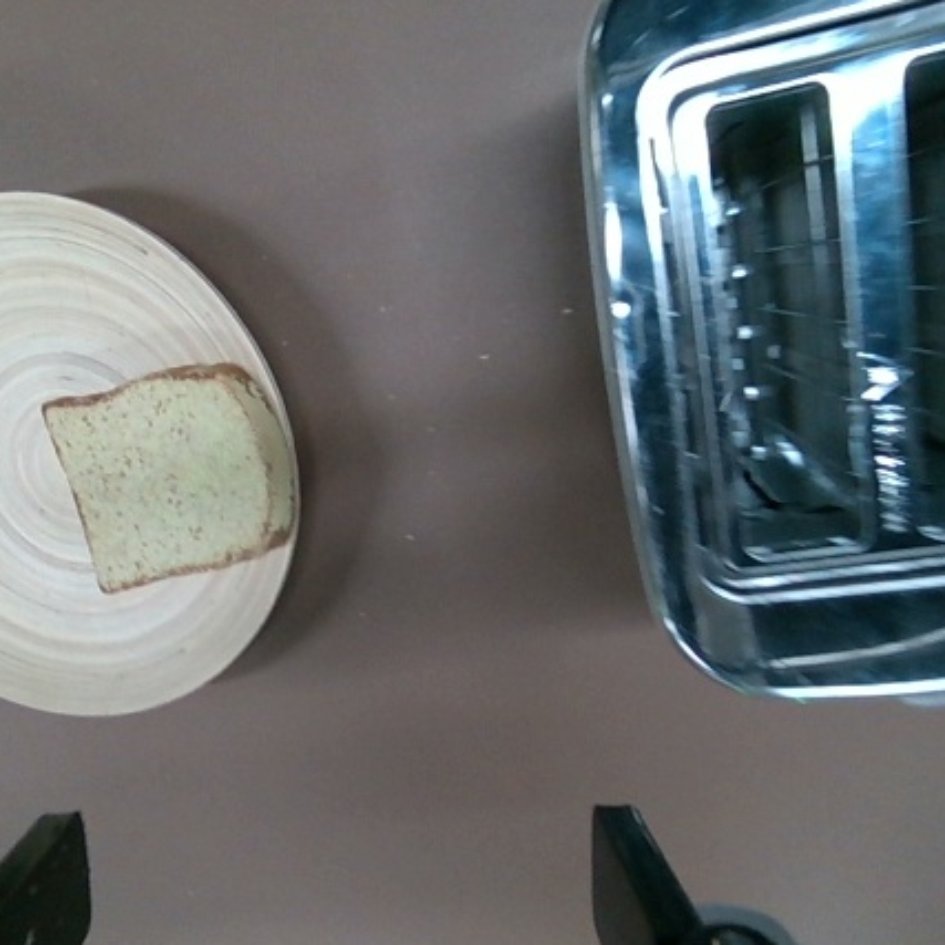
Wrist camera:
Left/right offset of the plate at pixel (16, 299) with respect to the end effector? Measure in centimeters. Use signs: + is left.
20
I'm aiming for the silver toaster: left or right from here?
right
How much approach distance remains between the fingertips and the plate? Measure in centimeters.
33
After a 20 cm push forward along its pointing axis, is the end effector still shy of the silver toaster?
Nope.
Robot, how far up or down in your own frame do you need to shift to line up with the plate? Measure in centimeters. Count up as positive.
14
